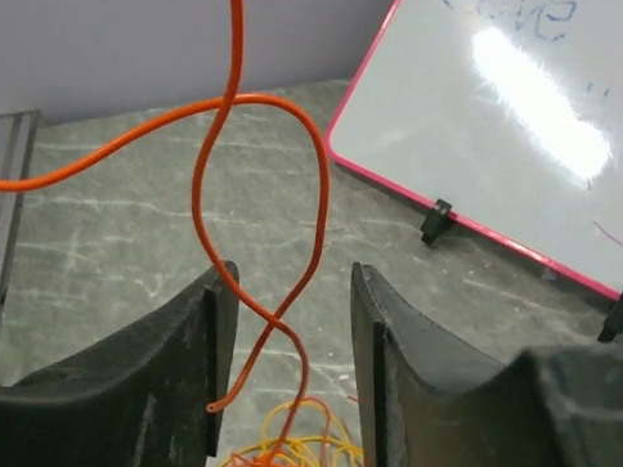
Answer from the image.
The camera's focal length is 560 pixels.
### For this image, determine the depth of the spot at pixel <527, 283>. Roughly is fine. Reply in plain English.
45 centimetres, roughly.

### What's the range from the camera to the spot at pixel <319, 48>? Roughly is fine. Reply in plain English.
Approximately 64 centimetres.

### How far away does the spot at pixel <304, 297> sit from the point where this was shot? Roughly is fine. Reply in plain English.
I'd estimate 45 centimetres.

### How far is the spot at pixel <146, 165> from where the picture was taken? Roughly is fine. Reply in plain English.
Depth: 56 centimetres.

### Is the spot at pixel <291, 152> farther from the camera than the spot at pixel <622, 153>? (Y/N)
Y

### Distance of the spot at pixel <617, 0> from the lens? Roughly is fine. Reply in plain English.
Looks like 43 centimetres.

